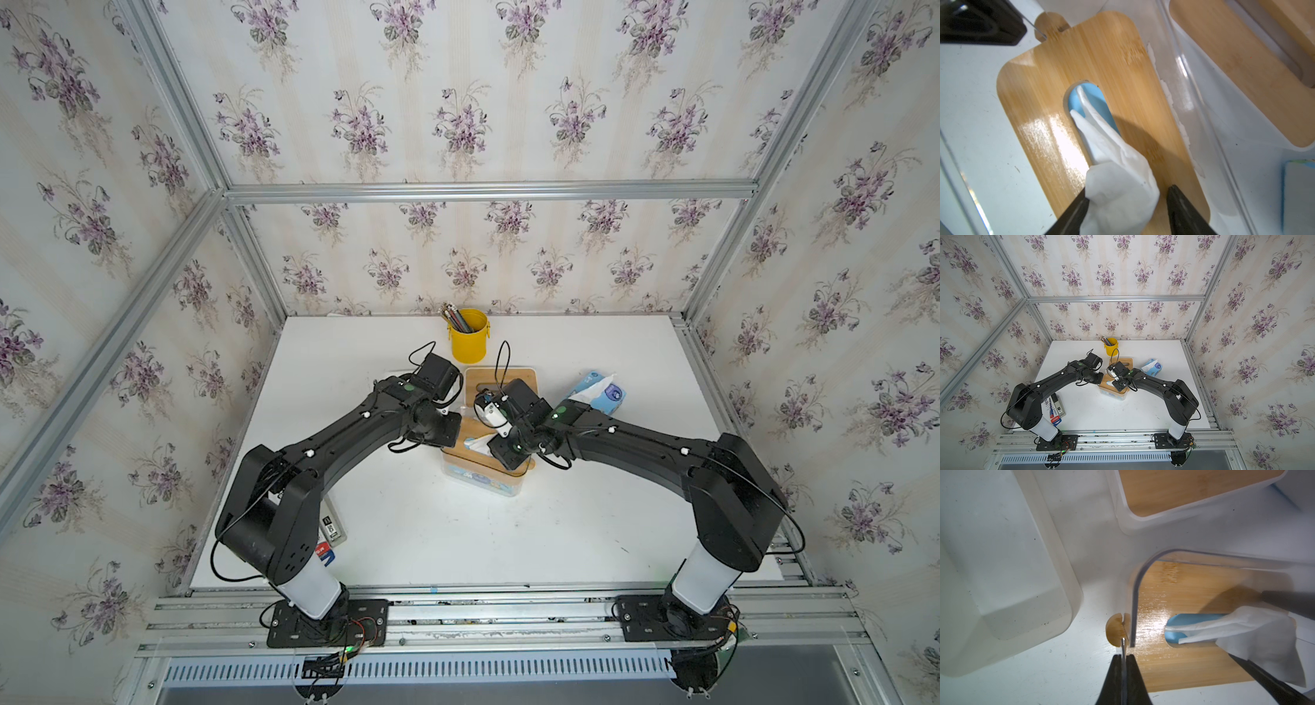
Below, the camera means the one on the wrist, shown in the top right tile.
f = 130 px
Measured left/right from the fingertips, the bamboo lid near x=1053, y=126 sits 55 mm to the left.
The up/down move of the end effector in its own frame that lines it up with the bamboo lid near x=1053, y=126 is 40 mm up.
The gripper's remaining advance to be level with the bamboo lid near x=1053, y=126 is 19 mm.
